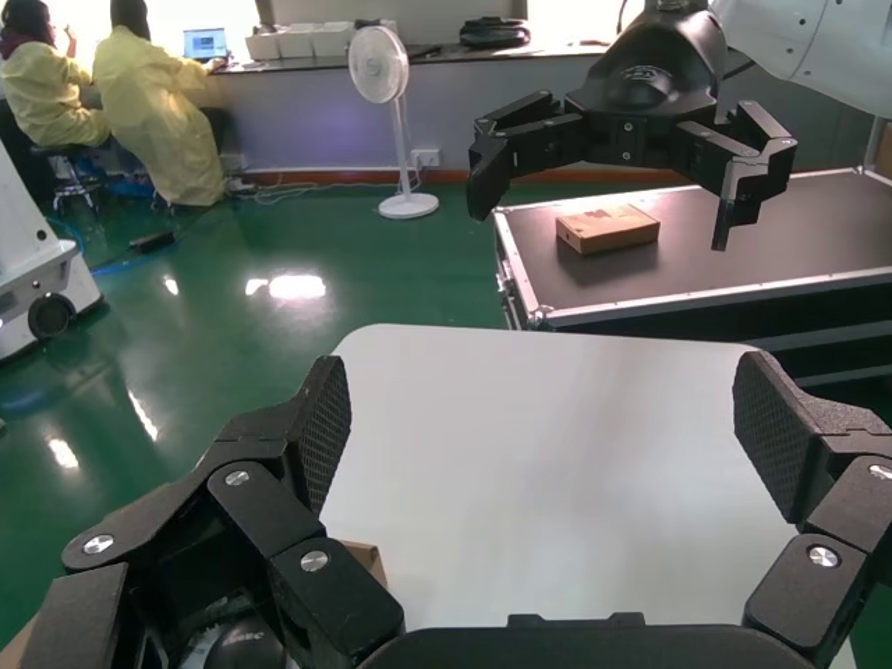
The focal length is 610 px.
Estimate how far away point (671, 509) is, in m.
0.578
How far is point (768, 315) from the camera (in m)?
1.503
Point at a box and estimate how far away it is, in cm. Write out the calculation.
Location: (609, 229)
Opposite edges: (559, 238), (654, 220)
Apparent size = √((654 - 559)² + (238 - 220)²) = 97 px
Physical size ≈ 27.5 cm
Depth = focal length × physical size / apparent size = 610 × 27.5 / 97 = 172.9 cm
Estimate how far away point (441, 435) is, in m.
0.683
